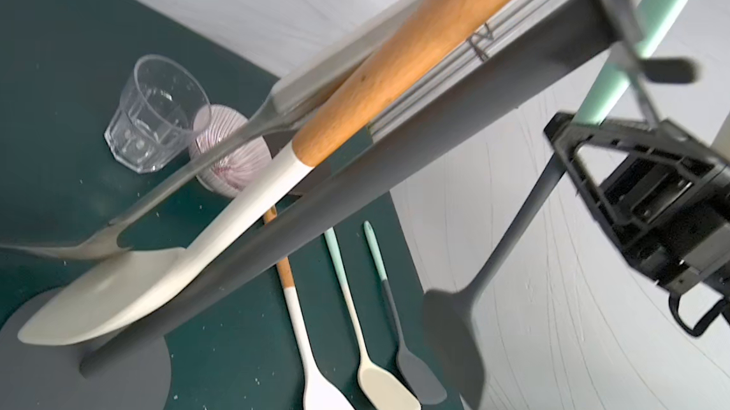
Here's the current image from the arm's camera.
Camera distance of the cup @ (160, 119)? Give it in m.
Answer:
~0.412 m
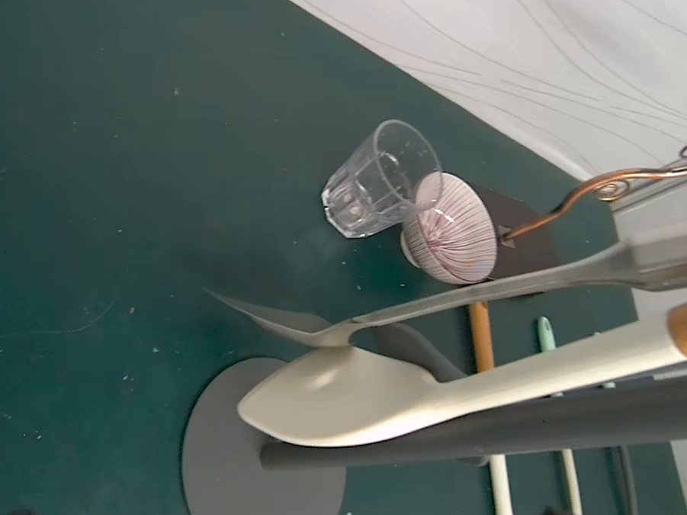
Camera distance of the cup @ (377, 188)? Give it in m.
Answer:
~0.445 m
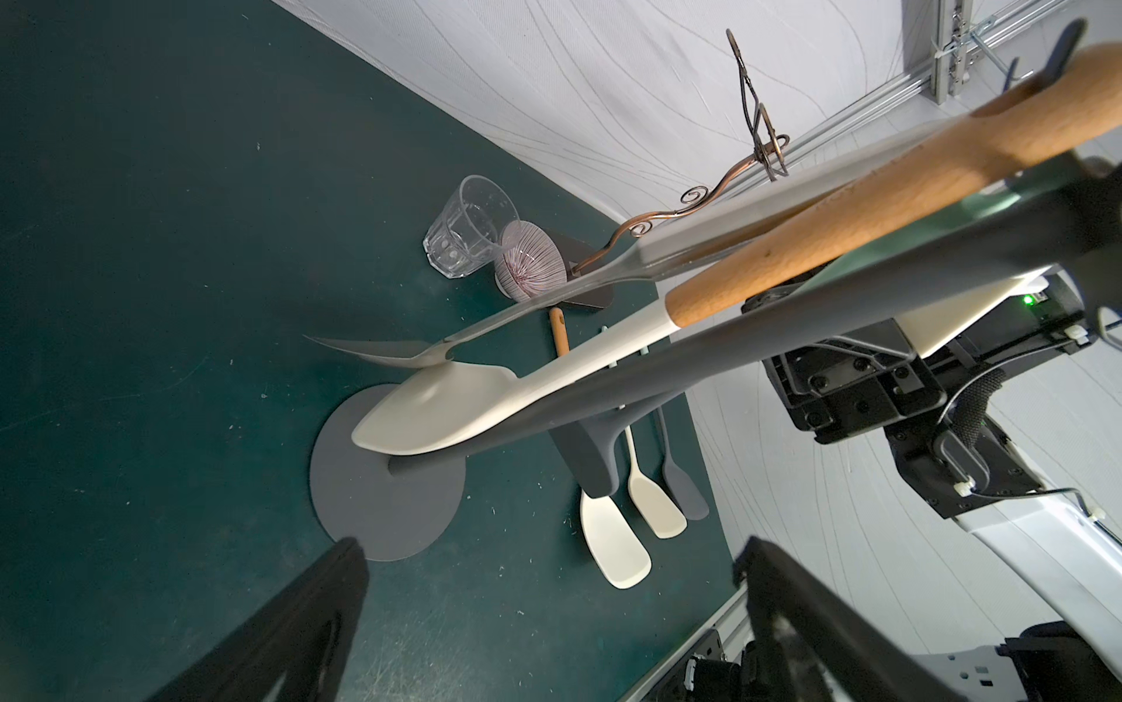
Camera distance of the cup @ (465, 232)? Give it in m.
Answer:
~0.404 m
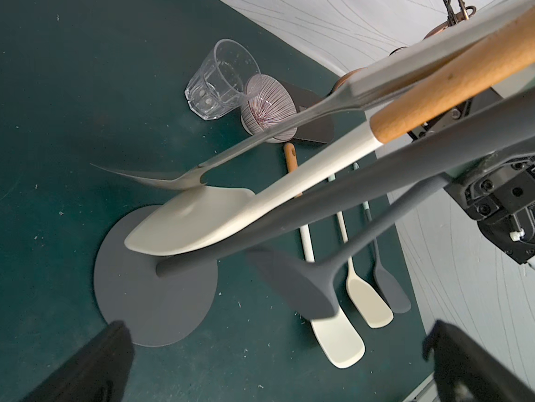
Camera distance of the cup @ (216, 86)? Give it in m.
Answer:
~0.414 m
